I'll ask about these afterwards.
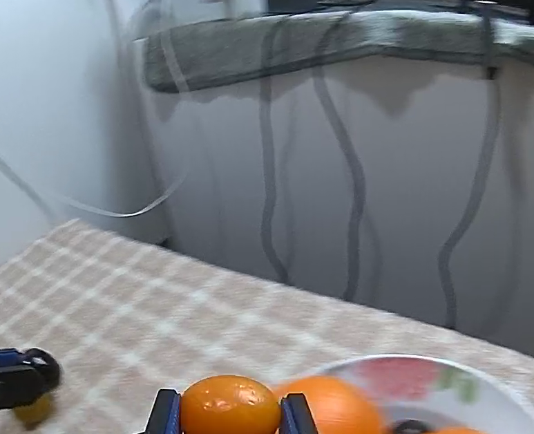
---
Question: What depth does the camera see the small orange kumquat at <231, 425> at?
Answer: ~100mm

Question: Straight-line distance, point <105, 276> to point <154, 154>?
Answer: ~282mm

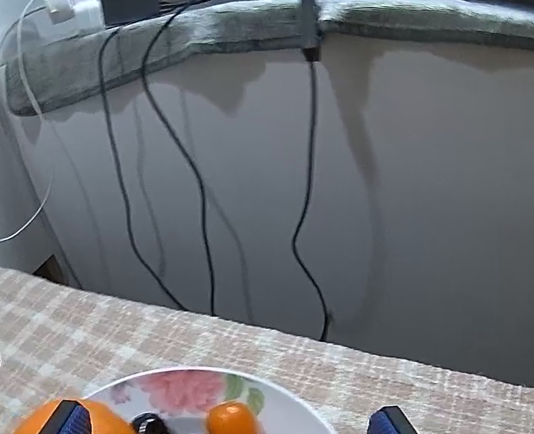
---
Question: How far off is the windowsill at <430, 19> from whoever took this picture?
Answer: ~285mm

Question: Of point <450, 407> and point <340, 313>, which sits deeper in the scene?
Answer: point <340, 313>

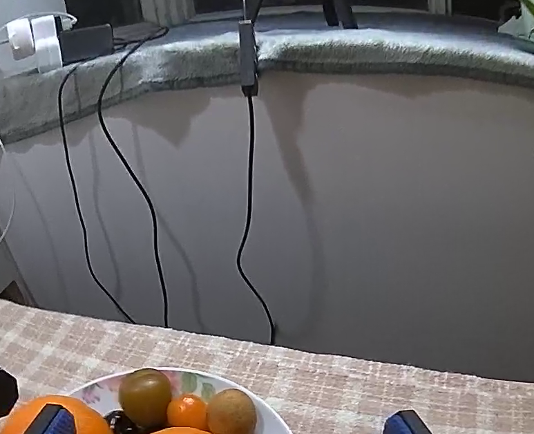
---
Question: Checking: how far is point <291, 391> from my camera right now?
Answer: ~263mm

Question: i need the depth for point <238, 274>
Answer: ~509mm

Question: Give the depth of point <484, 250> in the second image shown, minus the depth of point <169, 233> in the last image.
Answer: -136mm

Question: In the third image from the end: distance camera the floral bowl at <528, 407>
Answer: ~172mm

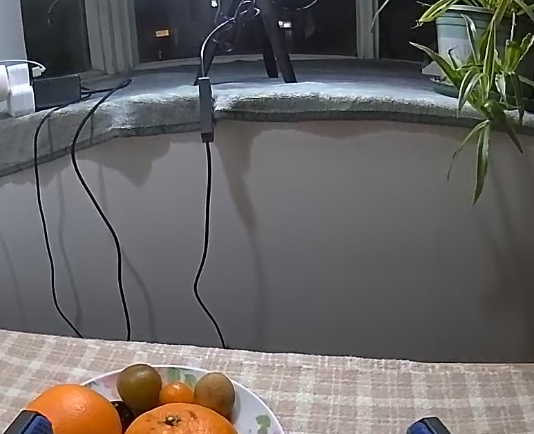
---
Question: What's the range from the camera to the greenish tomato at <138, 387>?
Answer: ~254mm

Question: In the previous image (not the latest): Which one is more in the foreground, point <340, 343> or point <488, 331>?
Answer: point <488, 331>

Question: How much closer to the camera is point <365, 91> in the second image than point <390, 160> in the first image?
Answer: 87mm

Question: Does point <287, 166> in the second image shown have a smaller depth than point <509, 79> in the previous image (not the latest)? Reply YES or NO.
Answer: NO

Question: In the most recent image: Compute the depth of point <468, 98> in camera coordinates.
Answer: ~331mm

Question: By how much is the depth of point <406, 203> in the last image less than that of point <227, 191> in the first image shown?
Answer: 110mm

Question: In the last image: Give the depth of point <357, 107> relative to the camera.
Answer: ~426mm

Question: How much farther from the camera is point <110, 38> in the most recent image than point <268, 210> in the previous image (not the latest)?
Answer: 655mm

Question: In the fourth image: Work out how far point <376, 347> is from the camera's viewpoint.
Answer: ~548mm

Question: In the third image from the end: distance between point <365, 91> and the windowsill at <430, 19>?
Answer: ~87mm

